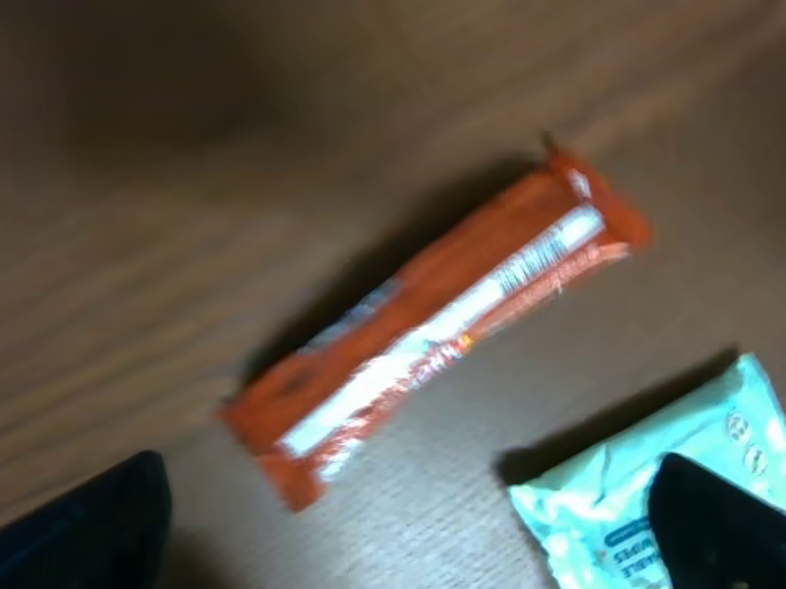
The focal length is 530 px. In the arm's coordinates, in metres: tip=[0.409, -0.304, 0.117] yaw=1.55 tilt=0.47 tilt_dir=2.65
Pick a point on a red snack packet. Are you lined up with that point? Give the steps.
Red snack packet: at (555, 226)
Going straight down, the gripper lands at: (340, 377)
Offset right in the image ≈ 0.080 m
Offset up in the image ≈ 0.056 m
Image right, in the arm's axes = (cos(yaw), sin(yaw)) = (cos(1.55), sin(1.55)) = (0.021, 1.000)
Image up, in the arm's axes = (-sin(yaw), cos(yaw)) = (-1.000, 0.021)
Move = offset right × image right + offset up × image up = 0.080 × (0.021, 1.000) + 0.056 × (-1.000, 0.021) = (-0.054, 0.081) m
Goal = tip + move = (0.409, -0.304) + (-0.054, 0.081) = (0.355, -0.223) m
Distance to move = √((-0.054)² + 0.081²) = 0.097 m
Lined up (within 0.02 m)? 0.097 ≥ 0.02, so no
